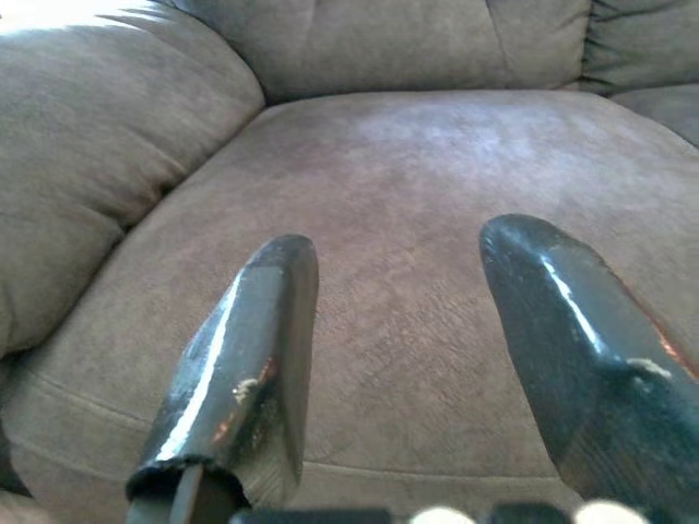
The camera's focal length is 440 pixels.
Input: Which is closer: the point at 442,382, the point at 672,162?
Output: The point at 442,382.
Input: Say the depth of the point at 389,108. A rough figure will do.
Output: 492 mm.
Input: Estimate the distance from the camera to the point at 554,64. A rough figure will do.
Output: 588 mm.
